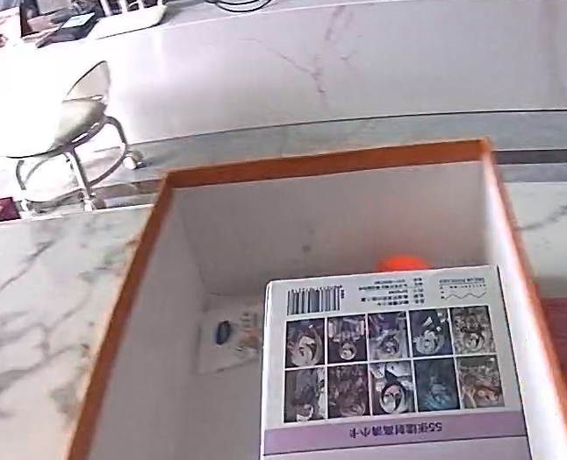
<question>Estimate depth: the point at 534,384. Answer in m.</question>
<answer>0.276</answer>
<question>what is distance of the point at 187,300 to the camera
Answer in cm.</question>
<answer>45.3</answer>
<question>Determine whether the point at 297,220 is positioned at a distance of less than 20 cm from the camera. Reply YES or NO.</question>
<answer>NO</answer>
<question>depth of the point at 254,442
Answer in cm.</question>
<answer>38.8</answer>
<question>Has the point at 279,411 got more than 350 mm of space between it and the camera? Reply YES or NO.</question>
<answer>NO</answer>
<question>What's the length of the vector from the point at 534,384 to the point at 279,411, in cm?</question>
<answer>17.8</answer>
